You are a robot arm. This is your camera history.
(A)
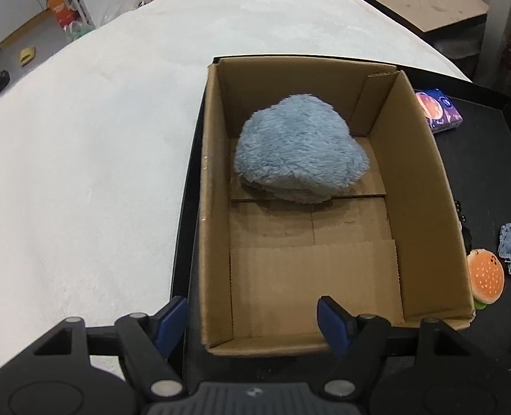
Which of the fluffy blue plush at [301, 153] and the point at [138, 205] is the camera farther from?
The point at [138, 205].
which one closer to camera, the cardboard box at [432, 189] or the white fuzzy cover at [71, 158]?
The cardboard box.
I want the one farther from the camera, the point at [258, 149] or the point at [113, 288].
The point at [113, 288].
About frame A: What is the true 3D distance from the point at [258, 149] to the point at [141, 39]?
Approximately 36.6cm.
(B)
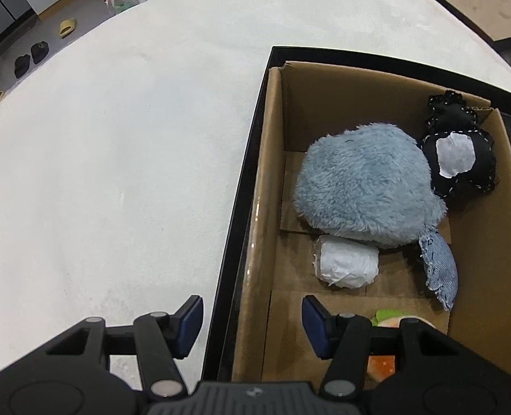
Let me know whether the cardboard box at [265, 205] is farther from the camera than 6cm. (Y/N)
Y.
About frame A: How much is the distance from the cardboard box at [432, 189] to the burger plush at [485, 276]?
Approximately 10.9cm.
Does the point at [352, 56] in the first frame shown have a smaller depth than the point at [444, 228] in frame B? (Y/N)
N.
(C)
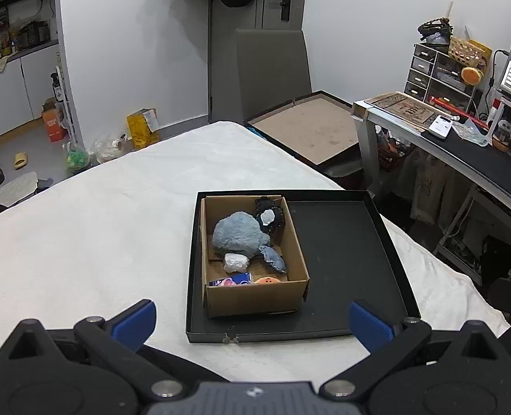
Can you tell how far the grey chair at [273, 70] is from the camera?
Approximately 104.4cm.
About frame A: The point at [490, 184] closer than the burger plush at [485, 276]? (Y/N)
N.
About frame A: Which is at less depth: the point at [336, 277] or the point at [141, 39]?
The point at [336, 277].
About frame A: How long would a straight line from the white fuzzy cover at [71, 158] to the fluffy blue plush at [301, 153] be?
Approximately 27.7cm.
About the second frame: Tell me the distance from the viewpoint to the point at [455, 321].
Approximately 16.1cm.
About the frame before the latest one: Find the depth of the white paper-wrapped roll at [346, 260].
Approximately 16.3cm.
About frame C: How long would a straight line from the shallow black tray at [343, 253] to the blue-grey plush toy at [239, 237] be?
Approximately 22.3cm.
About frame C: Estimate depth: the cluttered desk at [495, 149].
Approximately 56.6cm.
